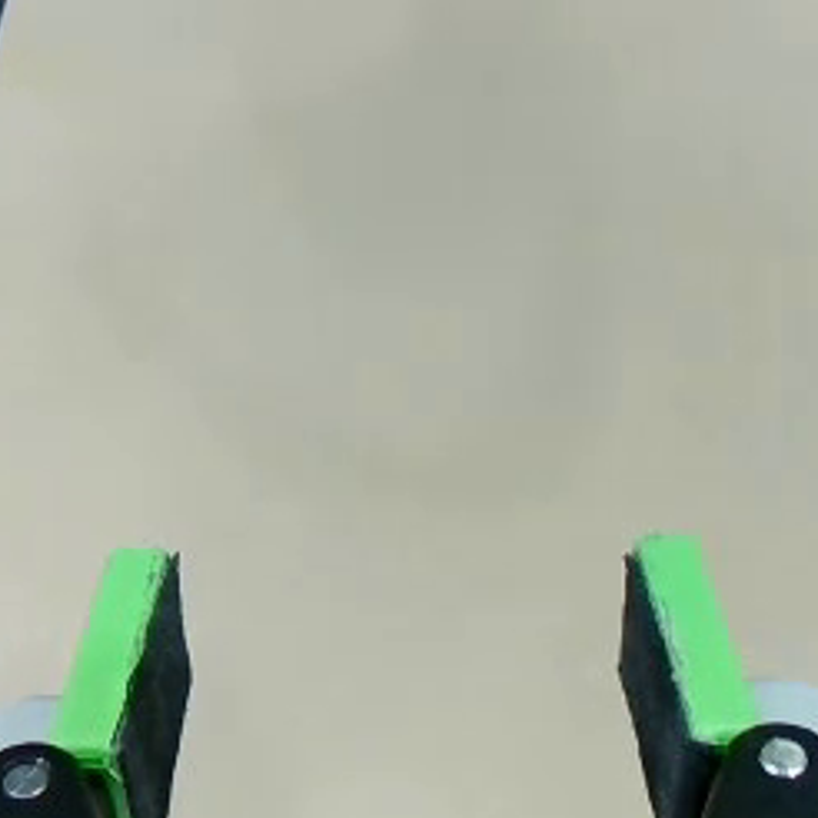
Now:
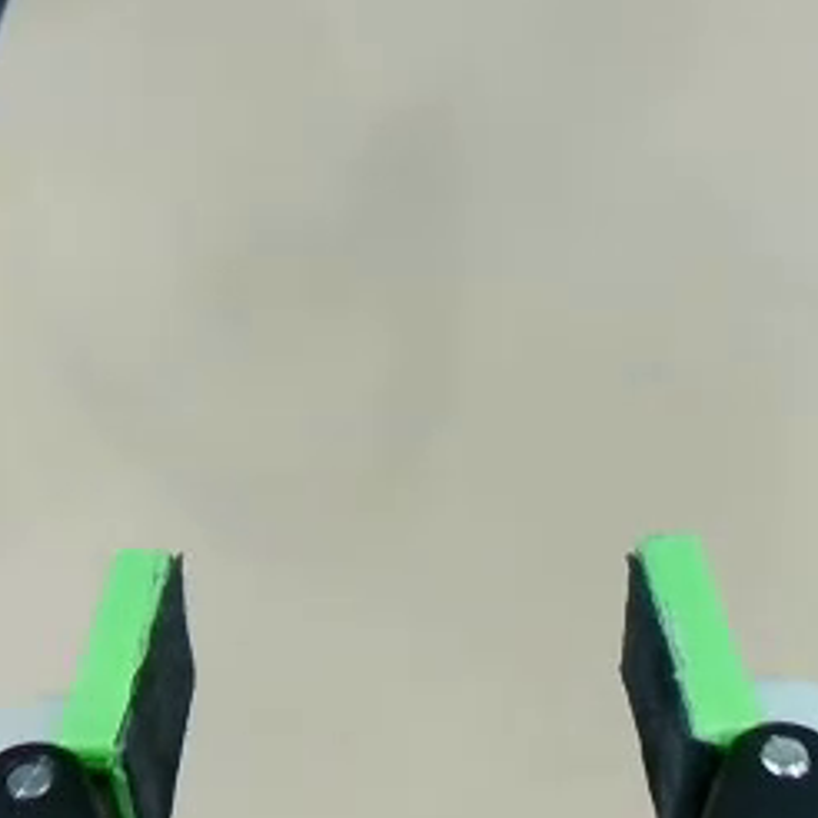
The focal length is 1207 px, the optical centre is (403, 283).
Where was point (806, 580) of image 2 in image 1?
out of view
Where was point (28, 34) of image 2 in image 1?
out of view
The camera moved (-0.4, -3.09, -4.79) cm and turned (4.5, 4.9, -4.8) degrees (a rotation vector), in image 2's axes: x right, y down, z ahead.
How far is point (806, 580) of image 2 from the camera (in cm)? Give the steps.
Match in image 1: out of view, so can't triangulate
Depth by eye ≈ 49.9 cm
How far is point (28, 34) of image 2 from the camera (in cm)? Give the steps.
Match in image 1: out of view, so can't triangulate
Depth by eye ≈ 65.5 cm
